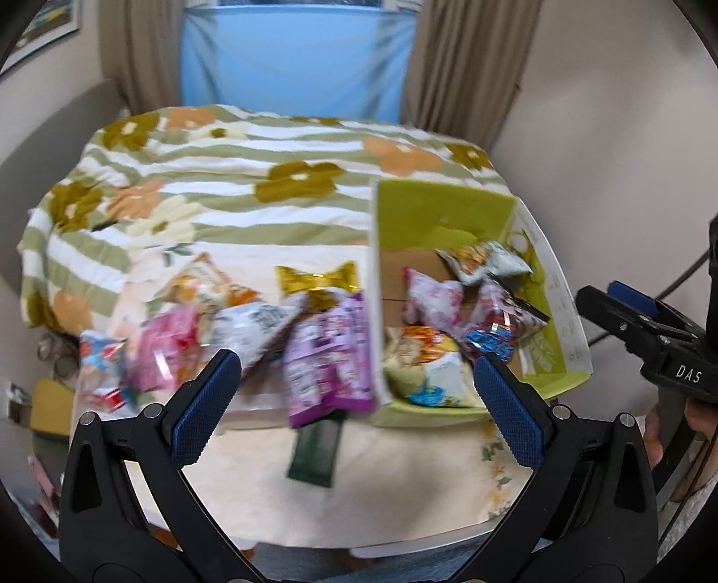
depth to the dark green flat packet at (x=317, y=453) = 26.1 cm
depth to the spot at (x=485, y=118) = 115.2 cm
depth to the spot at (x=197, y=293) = 30.6 cm
